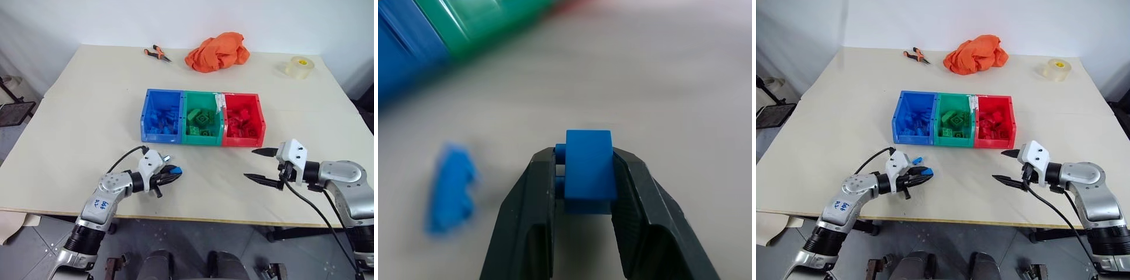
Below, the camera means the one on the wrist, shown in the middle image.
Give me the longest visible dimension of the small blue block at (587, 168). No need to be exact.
I make the small blue block at (587, 168) about 3cm.
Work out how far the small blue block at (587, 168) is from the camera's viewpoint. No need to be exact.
8cm from the camera.
